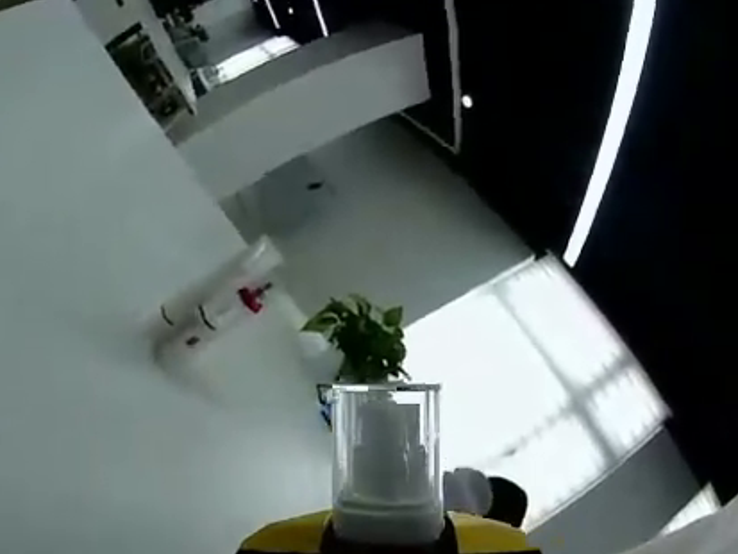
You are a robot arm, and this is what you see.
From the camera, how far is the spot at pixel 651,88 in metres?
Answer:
1.52 m.
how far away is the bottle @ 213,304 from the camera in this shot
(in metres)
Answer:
0.40 m.
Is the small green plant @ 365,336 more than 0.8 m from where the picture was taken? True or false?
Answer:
True.
